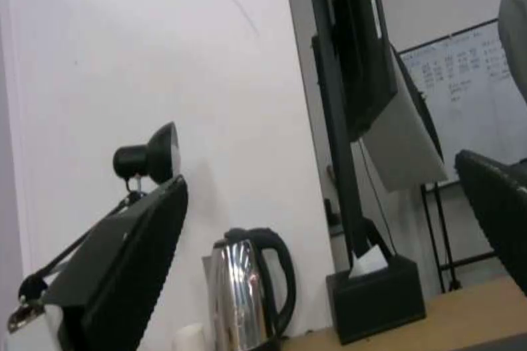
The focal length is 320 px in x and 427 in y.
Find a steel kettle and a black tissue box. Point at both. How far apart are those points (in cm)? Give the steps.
Steel kettle: pixel (249, 326), depth ≈ 69.2 cm
Black tissue box: pixel (380, 301), depth ≈ 71.7 cm
Difference in the image plane ≈ 28.8 cm
Depth difference = 71.7 − 69.2 = 2.5 cm
Straight-line distance = √(difference in the image plane² + depth difference²) = √(28.8² + 2.5²) = 28.9 cm
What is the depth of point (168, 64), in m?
0.898
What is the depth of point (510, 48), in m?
1.238
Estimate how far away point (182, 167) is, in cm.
87.5
